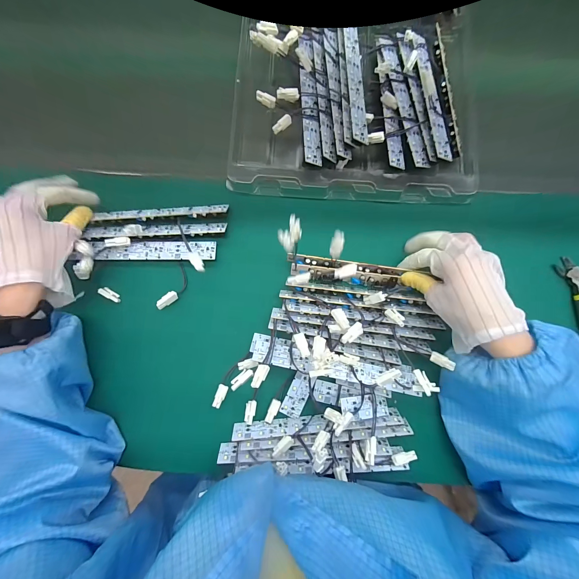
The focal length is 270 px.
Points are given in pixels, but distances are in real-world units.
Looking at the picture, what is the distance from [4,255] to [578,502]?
1.852ft

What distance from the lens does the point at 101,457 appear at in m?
0.30

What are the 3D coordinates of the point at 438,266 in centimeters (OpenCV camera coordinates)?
(15.2, -2.3, 27.8)

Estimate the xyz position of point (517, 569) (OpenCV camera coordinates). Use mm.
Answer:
(185, 227, 220)

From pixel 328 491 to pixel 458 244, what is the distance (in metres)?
0.27

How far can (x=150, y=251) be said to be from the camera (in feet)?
1.12

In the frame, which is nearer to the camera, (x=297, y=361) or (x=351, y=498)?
(x=351, y=498)

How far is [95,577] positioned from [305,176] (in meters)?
0.43

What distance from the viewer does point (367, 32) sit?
15.67 inches

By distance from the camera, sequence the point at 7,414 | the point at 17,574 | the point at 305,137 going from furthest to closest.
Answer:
the point at 305,137
the point at 7,414
the point at 17,574

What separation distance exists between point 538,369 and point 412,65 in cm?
38.2

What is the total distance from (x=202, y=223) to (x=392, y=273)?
0.801 ft

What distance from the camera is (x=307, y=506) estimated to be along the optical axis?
209 millimetres

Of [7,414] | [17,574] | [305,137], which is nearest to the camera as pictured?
[17,574]

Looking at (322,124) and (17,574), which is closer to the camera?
(17,574)

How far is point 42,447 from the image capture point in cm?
26.0

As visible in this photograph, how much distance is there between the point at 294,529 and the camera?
19.3 centimetres

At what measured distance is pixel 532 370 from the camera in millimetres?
228

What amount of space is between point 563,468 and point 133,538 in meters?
0.41

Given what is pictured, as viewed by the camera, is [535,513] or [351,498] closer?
[351,498]

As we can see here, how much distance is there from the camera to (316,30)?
369mm

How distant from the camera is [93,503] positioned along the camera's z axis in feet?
0.97

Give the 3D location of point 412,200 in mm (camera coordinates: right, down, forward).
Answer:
(161, -117, 356)
